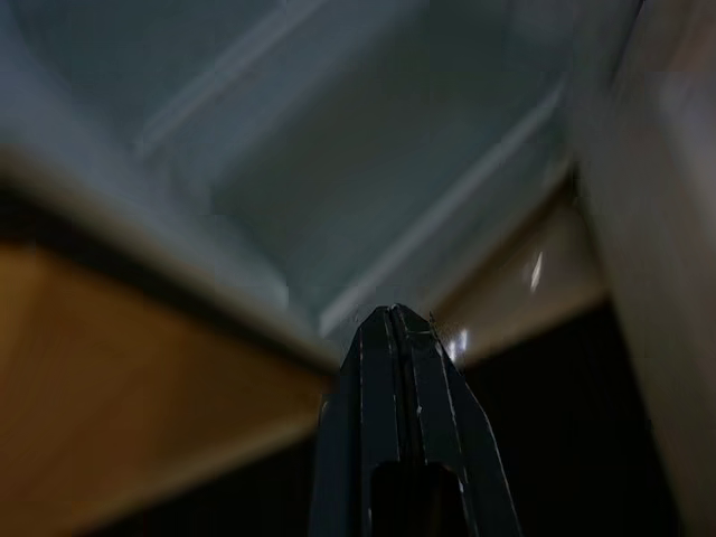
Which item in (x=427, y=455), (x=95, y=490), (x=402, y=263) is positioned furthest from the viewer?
(x=95, y=490)

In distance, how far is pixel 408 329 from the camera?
91mm

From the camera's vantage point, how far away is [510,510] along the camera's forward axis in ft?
0.201

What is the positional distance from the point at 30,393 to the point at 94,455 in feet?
0.646

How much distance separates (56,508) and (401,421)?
3.315 feet

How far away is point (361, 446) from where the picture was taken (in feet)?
0.220

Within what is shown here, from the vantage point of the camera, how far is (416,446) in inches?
2.64

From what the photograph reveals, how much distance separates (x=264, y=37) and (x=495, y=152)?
275 millimetres

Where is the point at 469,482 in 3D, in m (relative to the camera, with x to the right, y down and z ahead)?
(0.016, 0.031, 0.063)

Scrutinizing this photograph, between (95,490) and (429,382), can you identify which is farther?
(95,490)

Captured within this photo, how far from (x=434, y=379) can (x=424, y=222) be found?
423mm

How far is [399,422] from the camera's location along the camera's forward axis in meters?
0.071

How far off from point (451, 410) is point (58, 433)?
1.015 m

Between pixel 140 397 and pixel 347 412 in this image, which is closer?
pixel 347 412

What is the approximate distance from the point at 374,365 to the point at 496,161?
0.469 metres

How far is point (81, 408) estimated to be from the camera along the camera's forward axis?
0.849m

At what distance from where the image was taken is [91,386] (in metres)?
0.858

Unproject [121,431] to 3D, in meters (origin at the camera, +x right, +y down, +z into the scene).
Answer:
(-0.431, 0.298, 0.815)

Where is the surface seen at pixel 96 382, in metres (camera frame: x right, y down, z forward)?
(-0.502, 0.218, 0.858)

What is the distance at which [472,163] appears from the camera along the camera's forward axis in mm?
492

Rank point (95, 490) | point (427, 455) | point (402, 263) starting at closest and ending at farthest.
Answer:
point (427, 455) < point (402, 263) < point (95, 490)

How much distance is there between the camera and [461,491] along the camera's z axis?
0.062 meters

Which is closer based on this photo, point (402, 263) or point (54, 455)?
point (402, 263)
